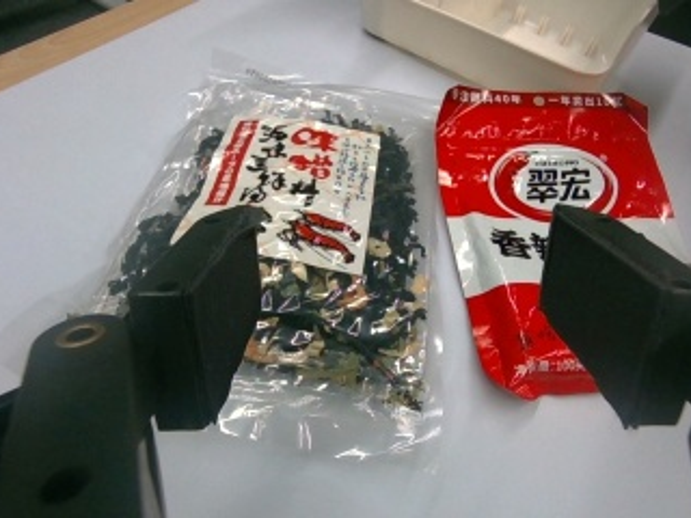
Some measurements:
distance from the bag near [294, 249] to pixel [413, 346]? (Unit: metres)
I'd say 0.078 m.
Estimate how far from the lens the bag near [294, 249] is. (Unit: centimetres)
Close to 24.5 cm.
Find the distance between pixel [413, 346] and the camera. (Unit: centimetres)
Pixel [413, 346] sits about 23.0 cm away.
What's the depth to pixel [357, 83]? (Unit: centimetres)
Approximately 38.1 cm.
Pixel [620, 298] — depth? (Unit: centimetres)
It's about 8.0 cm away.
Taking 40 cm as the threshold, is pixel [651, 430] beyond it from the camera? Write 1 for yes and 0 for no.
0
